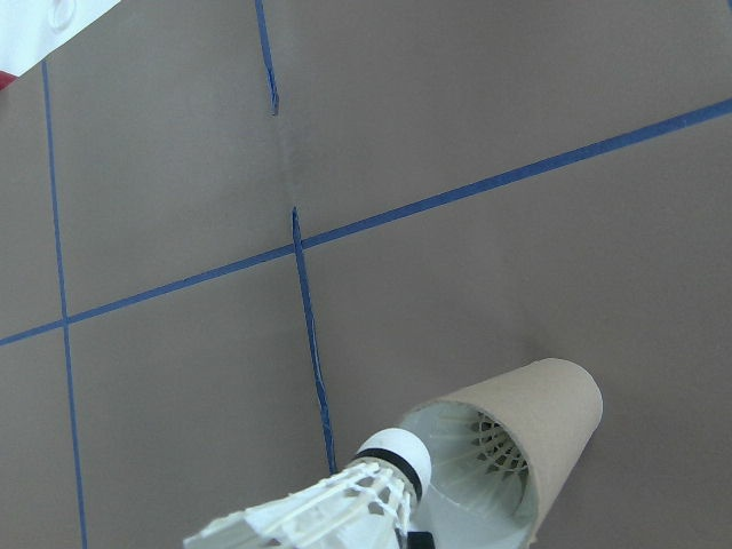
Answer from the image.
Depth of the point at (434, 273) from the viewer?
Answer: Approximately 46.2 cm.
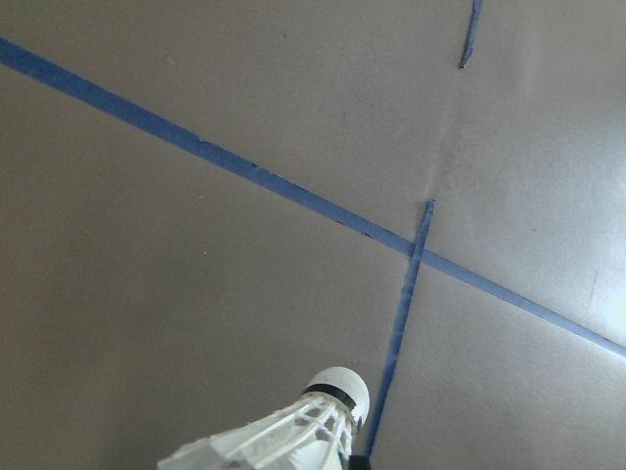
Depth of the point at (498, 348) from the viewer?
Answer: Approximately 37.2 cm.
